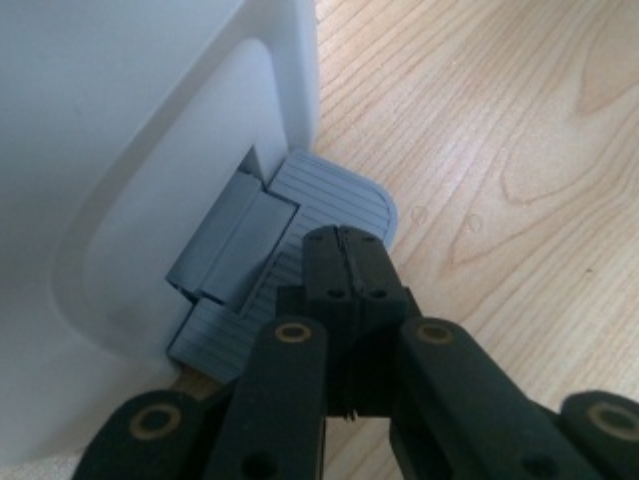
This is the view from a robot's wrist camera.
quick check: the grey pedal located at (340, 195) or the spot at pixel (238, 281) closer to cam? spot at pixel (238, 281)
What's the camera's distance to the spot at pixel (602, 291) (millimeters)? 119
How far does the camera sit from the spot at pixel (320, 131) (millimeters)? 144
Estimate depth: the spot at pixel (182, 215). [millimeters] 86
I'm wondering how far the grey pedal located at (340, 195) is from the spot at pixel (84, 37). [millimeters] 81
